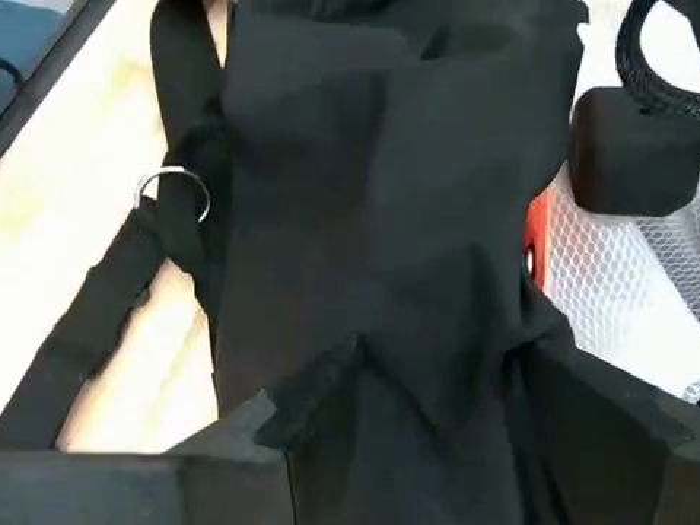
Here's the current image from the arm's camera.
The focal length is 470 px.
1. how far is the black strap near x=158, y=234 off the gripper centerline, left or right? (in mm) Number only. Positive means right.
-144
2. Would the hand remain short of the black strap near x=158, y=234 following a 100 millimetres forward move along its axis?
yes
